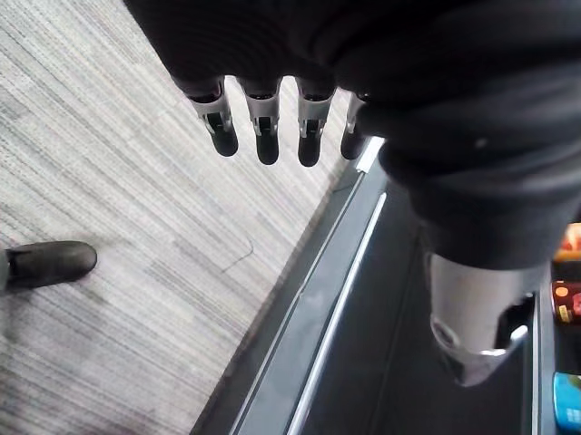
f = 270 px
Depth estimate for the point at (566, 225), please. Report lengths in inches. 2.0
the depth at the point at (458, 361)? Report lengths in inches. 2.8
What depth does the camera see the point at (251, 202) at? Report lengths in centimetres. 64.7
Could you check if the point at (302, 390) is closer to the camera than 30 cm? No
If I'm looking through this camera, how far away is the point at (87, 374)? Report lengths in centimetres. 42.9
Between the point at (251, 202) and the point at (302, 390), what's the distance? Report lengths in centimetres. 39.7
